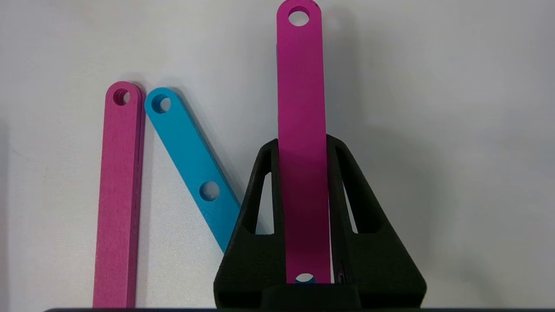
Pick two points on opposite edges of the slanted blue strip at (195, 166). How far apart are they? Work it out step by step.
Real span: about 1.9 cm
Endpoints: (180, 175), (214, 156)
Apparent span = sqrt((214 - 180)^2 + (175 - 156)^2) = 39 px
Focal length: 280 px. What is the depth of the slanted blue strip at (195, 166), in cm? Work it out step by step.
Depth = focal length * real span / apparent span = 280 * 1.9 / 39 = 13.6 cm
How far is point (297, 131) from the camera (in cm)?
12.2
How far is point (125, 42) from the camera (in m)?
0.153
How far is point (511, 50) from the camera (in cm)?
13.9
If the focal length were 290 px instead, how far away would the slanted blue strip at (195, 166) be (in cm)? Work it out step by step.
Depth = focal length * real span / apparent span = 290 * 1.9 / 39 = 14.1 cm
